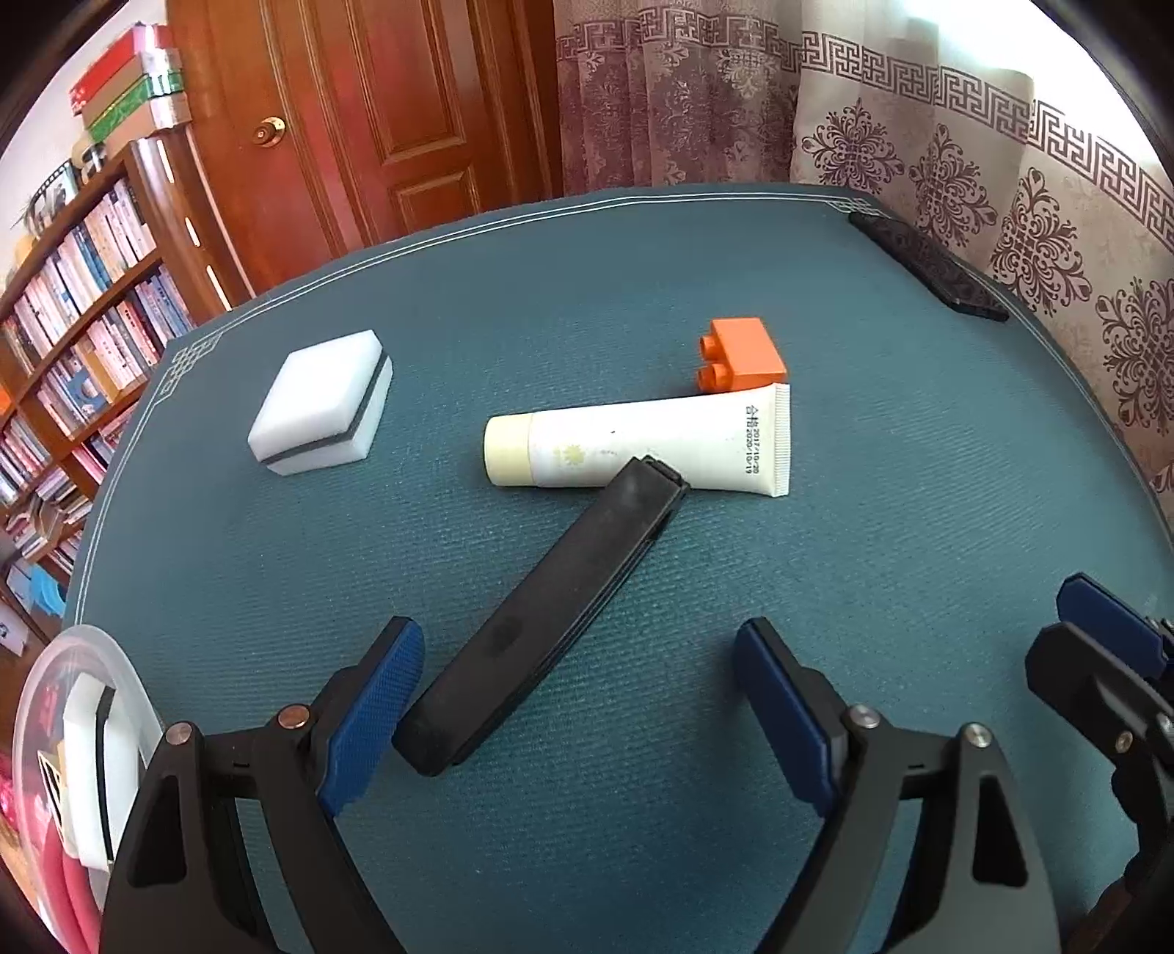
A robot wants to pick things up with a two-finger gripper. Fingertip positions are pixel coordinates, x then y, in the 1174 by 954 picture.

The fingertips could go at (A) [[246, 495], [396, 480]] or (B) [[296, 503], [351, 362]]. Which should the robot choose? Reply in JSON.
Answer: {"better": "B", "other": "slips"}

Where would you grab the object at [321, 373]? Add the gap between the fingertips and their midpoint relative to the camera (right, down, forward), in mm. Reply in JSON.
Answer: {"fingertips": [[256, 480], [415, 363]], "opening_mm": 90, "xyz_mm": [-107, -36, 174]}

